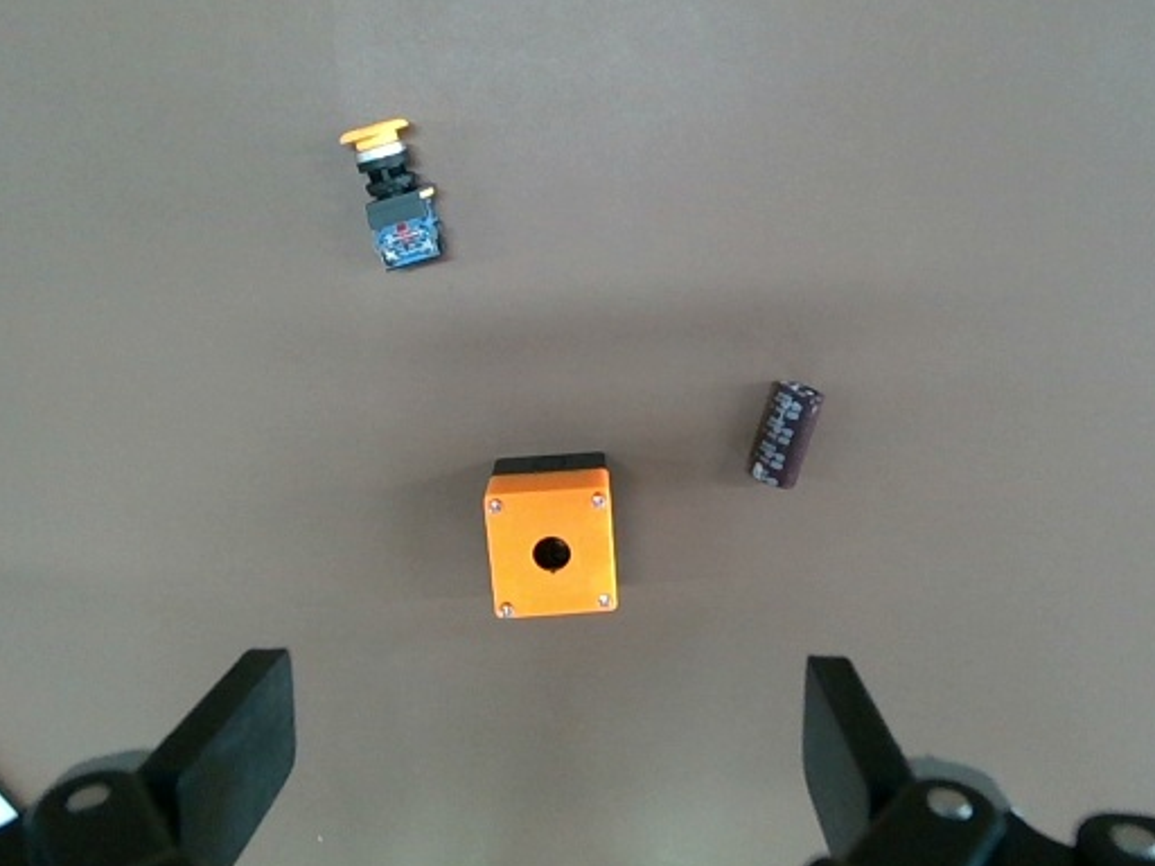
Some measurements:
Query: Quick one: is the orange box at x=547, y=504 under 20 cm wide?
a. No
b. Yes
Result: b
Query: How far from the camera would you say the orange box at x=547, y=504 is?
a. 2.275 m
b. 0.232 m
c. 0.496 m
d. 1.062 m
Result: c
